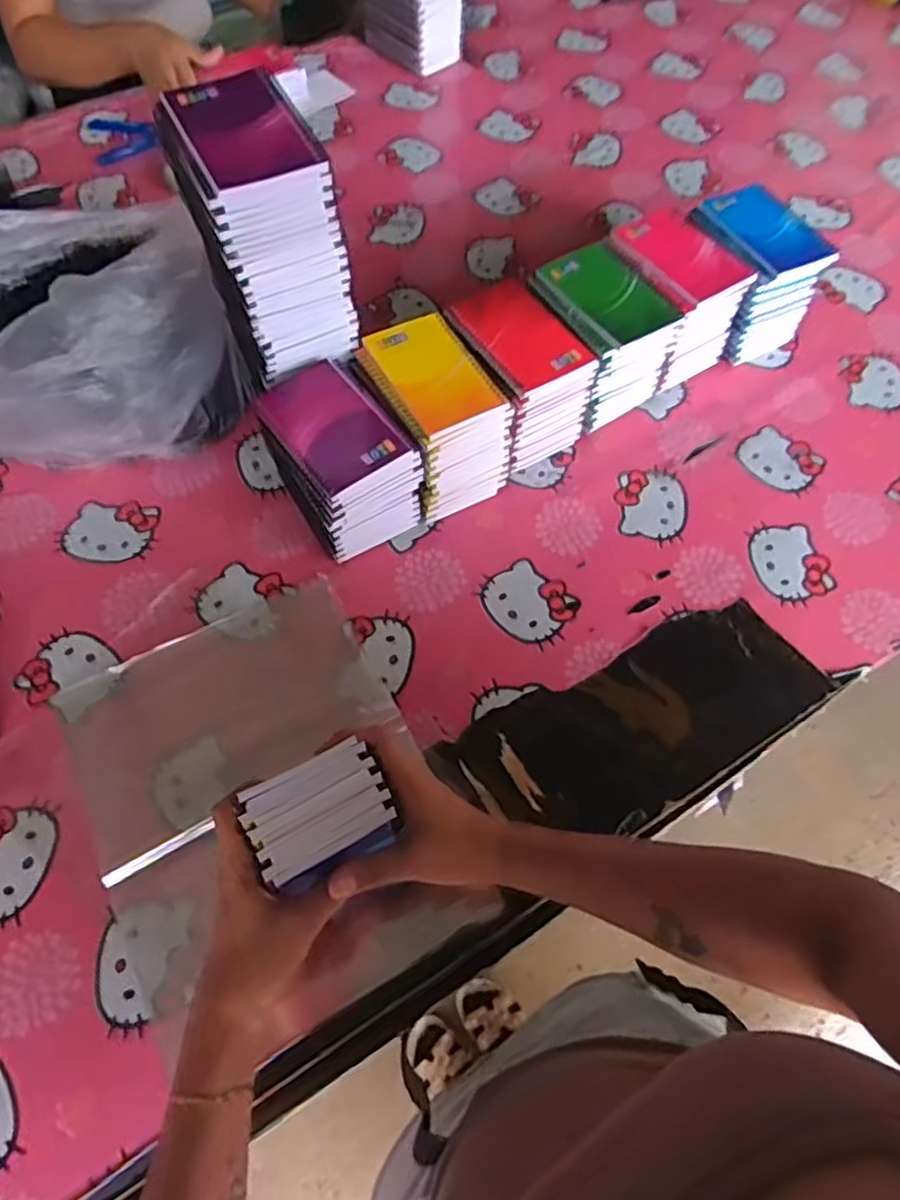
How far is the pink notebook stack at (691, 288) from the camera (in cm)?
75.0
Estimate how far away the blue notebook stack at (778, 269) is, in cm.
77.5
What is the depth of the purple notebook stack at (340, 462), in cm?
64.4
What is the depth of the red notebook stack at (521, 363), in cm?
69.7
